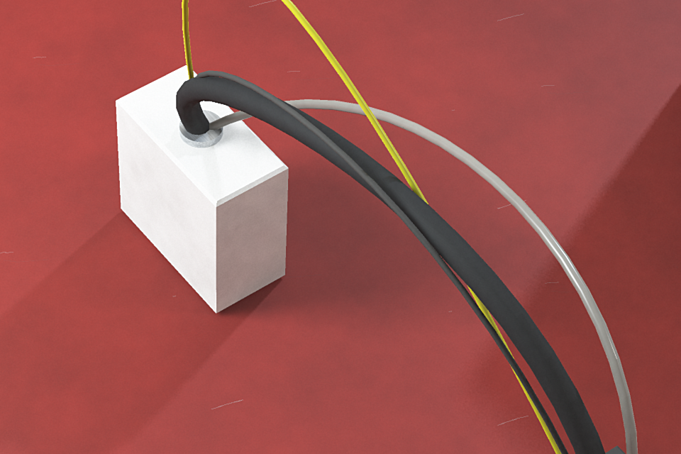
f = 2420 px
Question: From the spot at (276, 330), how far is the spot at (225, 181) (feet)? Answer in JSON.
Answer: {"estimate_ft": 0.4}

Question: From the spot at (237, 152), how far is the spot at (235, 86) (feet)? Answer in JSON.
Answer: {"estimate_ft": 0.4}

Question: From the spot at (194, 169), how far is the spot at (85, 206) (feet)? Answer in JSON.
Answer: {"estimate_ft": 0.4}

Question: Give me the range from the camera to the spot at (85, 206). Measure in feet. Answer in JSON.
Answer: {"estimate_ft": 4.8}

Question: distance camera the spot at (225, 181)
Measure in feet. Answer in JSON.
Answer: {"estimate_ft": 4.5}

Question: Could you estimate how far the spot at (195, 286) is from the camera (feet)? Answer in JSON.
Answer: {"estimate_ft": 4.7}

Question: Let me know the depth of the spot at (276, 330). Measure in feet. Answer in JSON.
Answer: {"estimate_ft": 4.7}

